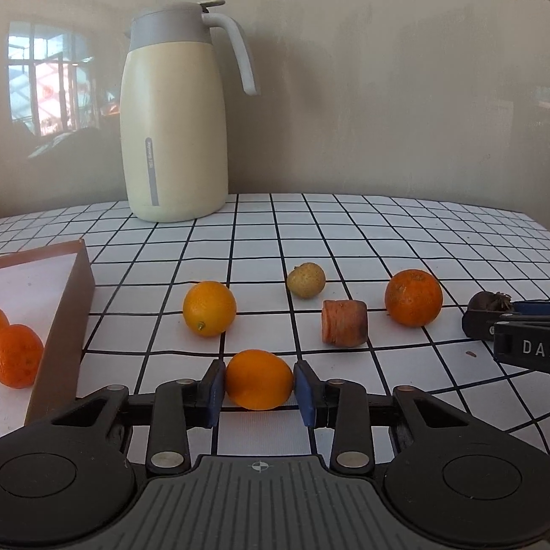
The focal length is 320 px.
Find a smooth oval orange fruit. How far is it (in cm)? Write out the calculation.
Pixel: (259, 380)
Endpoints: (259, 350), (259, 410)
Size in the image = 410 - 350 = 60 px
Actual size ≈ 2.8 cm
Distance = focal length × actual size / size in the image = 320 × 2.8 / 60 = 14.9 cm
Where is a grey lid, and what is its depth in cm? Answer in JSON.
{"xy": [181, 25], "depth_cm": 24.8}
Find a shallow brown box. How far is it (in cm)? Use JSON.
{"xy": [54, 388], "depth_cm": 13.0}
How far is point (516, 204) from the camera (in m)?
0.485
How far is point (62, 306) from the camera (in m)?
0.162
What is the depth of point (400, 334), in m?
0.204
